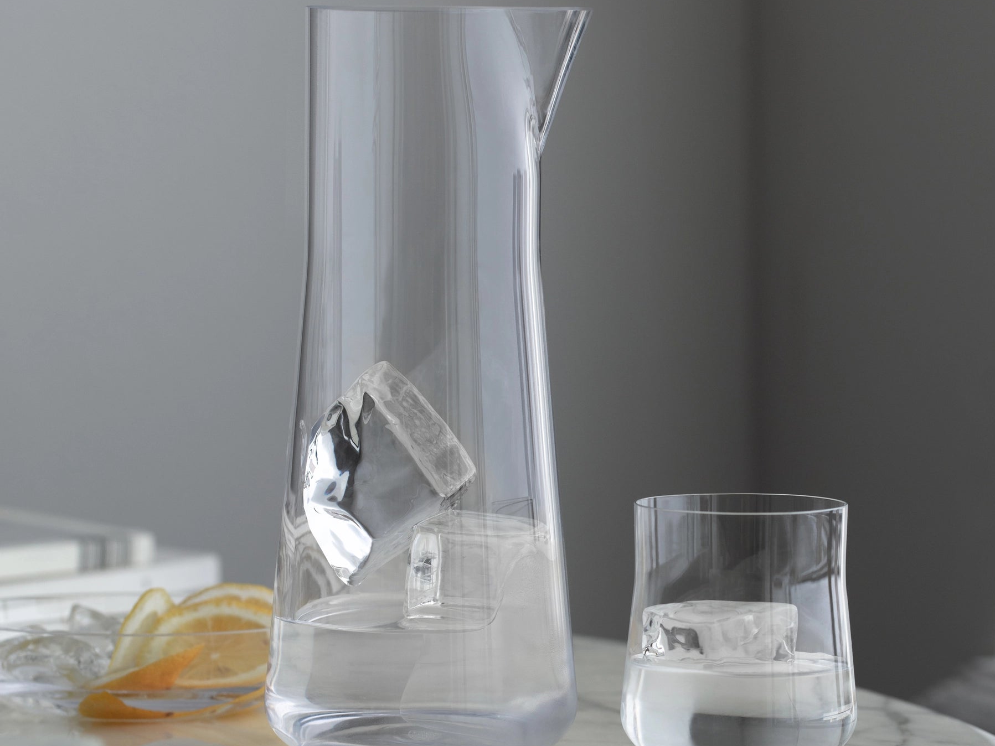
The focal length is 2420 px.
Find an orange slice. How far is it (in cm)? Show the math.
Position in the image: (221, 636)
Opposite edges: (164, 614), (267, 655)
Apparent span = √((267 − 164)² + (655 − 614)²) = 111 px
Physical span ≈ 4.3 cm
Distance = focal length × physical span / apparent span = 2420 × 4.3 / 111 = 93.7 cm
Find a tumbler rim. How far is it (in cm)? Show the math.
Position in the image: (740, 497)
Opposite edges: (634, 502), (845, 504)
Apparent span = √((845 − 634)² + (504 − 502)²) = 211 px
Physical span ≈ 7.6 cm
Distance = focal length × physical span / apparent span = 2420 × 7.6 / 211 = 87.2 cm
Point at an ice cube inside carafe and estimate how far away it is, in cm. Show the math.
Position in the image: (378, 471)
Opposite edges: (342, 580), (410, 382)
Apparent span = √((410 − 342)² + (580 − 382)²) = 209 px
Physical span ≈ 7.1 cm
Distance = focal length × physical span / apparent span = 2420 × 7.1 / 209 = 82.2 cm
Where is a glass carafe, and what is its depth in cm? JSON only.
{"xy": [426, 400], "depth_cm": 81.6}
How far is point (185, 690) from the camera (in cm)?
91.3
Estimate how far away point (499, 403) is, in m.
0.823
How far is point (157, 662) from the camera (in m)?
0.892
